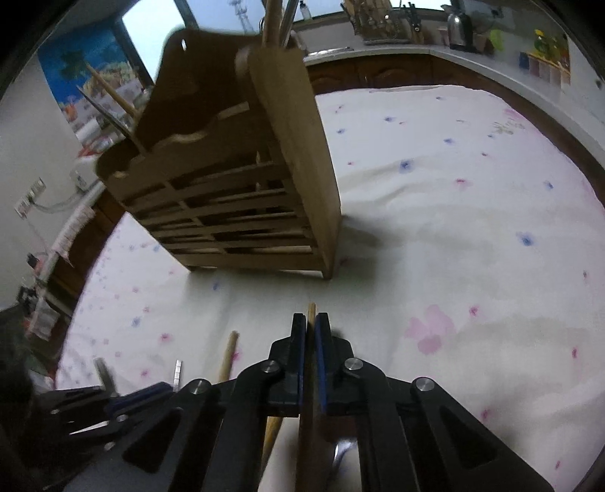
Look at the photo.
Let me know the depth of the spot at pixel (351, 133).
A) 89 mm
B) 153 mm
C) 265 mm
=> C) 265 mm
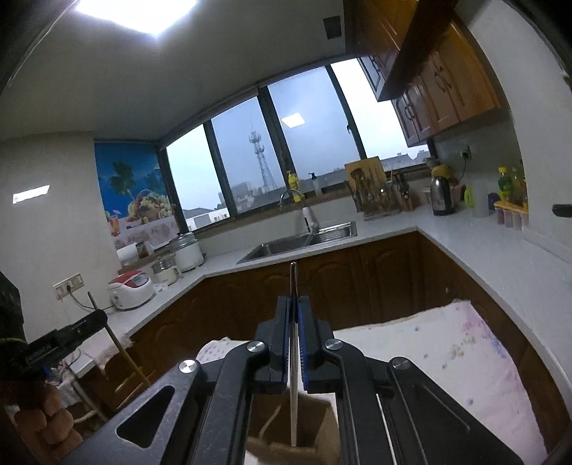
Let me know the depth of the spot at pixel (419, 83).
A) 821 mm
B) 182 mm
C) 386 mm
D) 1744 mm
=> A) 821 mm
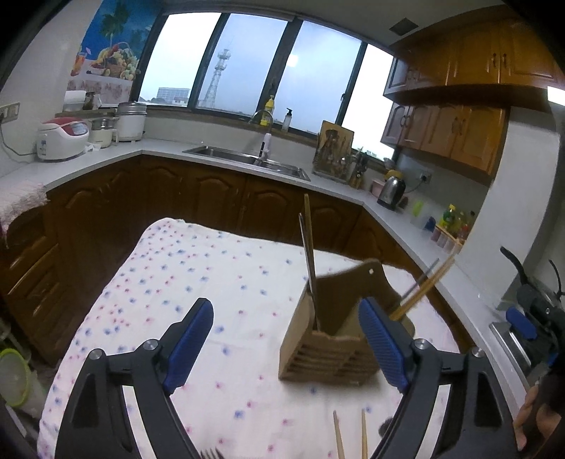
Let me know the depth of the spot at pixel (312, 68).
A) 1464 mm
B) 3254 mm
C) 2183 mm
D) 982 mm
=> A) 1464 mm
